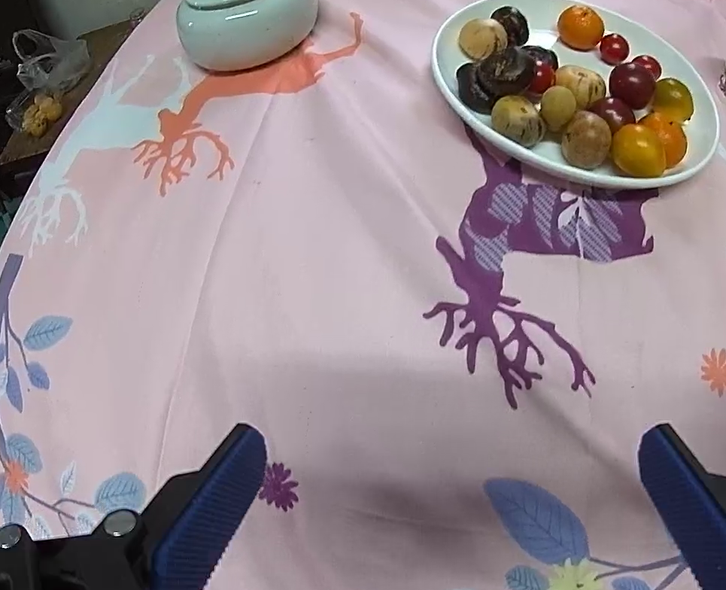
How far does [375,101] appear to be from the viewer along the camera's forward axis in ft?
1.170

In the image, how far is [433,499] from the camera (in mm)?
233

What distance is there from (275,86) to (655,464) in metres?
0.393

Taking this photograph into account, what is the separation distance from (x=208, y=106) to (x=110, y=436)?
0.914 ft

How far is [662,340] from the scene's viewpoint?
25.2 cm

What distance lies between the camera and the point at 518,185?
1.000ft

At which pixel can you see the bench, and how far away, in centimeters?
(338,306), 28.4 centimeters

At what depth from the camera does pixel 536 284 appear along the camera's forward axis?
10.92 inches

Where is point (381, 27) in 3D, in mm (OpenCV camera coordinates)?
(7, -254, 390)

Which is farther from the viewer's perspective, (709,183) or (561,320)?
(709,183)

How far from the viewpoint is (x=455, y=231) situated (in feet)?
0.981

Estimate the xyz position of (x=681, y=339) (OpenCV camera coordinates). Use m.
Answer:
(0.206, 0.030, 0.250)

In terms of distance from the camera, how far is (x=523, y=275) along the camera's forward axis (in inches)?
11.07

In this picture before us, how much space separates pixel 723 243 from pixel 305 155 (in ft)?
1.081

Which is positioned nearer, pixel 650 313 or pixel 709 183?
pixel 650 313

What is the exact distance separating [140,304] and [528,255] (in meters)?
0.265

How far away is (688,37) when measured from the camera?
36.9 centimetres

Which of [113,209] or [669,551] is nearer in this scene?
[669,551]
